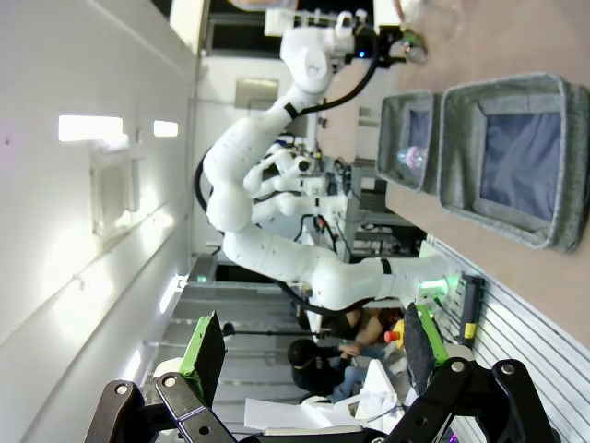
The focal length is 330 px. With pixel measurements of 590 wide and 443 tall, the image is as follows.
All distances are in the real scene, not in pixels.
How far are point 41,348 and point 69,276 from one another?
0.62 m

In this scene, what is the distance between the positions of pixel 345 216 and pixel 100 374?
2.40 m

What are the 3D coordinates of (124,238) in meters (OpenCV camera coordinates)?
(-1.675, 0.065, 3.084)

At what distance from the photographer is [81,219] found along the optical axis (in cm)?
226.9

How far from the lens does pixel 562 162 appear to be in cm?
28.8

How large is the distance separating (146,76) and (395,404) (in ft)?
12.66

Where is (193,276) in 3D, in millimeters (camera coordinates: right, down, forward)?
(-1678, 744, 5472)

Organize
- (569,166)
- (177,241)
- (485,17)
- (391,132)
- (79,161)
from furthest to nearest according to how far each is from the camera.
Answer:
(177,241), (79,161), (391,132), (485,17), (569,166)

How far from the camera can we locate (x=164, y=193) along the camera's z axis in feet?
14.09

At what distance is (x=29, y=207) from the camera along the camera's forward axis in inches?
62.72

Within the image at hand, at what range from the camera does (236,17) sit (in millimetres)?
4793

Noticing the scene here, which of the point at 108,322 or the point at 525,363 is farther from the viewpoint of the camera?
the point at 108,322

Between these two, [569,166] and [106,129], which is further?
[106,129]

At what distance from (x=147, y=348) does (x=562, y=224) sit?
13.723 feet

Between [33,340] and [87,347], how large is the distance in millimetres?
761

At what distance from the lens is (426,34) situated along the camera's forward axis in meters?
0.73

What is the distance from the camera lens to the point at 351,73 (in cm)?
186.8

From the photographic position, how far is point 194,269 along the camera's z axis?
218.53 inches

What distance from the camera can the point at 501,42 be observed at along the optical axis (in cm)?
45.6

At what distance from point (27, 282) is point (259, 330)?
326.2 cm

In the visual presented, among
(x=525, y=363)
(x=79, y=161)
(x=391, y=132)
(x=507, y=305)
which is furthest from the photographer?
(x=79, y=161)

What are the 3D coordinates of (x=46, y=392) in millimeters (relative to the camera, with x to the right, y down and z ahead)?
(-1570, 1021, 1554)

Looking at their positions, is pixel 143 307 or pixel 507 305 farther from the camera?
pixel 143 307
